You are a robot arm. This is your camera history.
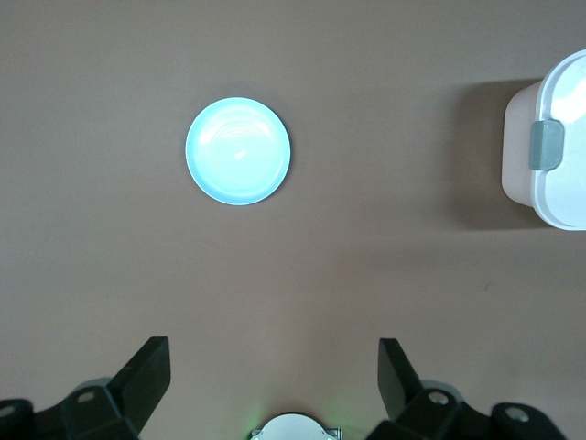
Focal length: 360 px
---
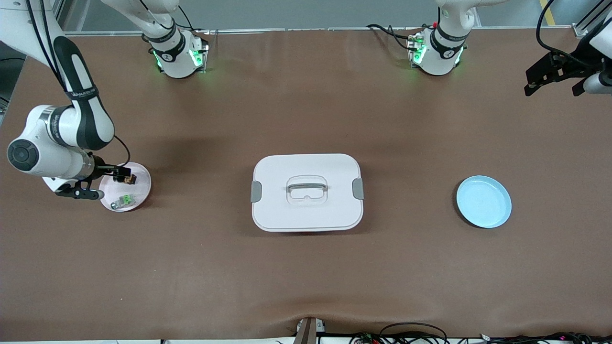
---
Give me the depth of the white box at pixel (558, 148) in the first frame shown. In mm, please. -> 466 mm
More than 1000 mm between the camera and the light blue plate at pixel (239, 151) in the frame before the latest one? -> No
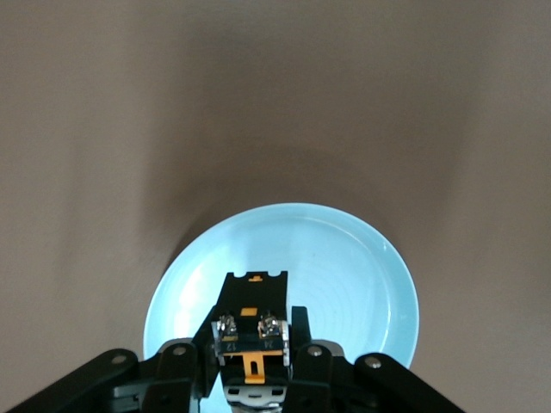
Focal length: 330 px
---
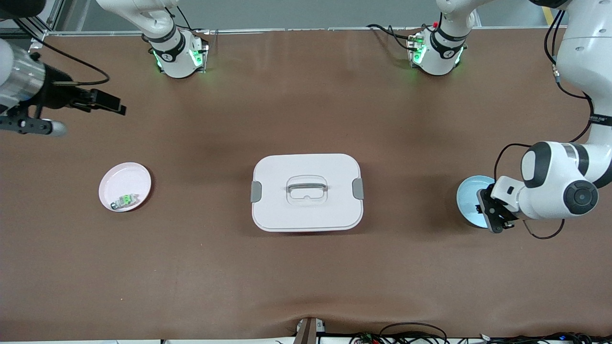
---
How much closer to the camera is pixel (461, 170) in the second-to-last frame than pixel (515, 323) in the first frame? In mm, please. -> 438 mm
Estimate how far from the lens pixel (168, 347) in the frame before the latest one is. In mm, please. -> 119 mm
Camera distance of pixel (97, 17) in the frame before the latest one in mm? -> 185 mm
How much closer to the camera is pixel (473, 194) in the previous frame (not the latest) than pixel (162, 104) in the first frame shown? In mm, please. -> 381 mm
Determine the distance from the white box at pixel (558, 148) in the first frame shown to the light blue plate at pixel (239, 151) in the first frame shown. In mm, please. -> 476 mm
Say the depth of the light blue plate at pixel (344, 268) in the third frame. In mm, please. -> 227 mm
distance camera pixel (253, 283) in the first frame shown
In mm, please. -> 680 mm
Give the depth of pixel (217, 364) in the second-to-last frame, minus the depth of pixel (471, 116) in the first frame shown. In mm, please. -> -475 mm
